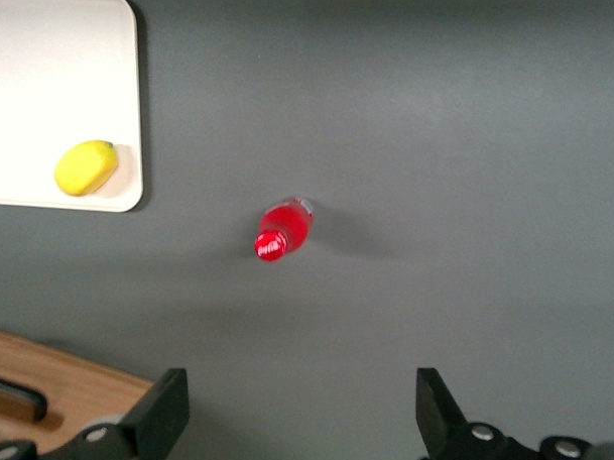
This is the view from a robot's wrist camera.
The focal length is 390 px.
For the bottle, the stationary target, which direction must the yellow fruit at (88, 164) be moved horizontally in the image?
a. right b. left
a. right
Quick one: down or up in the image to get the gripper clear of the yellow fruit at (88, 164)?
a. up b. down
b. down
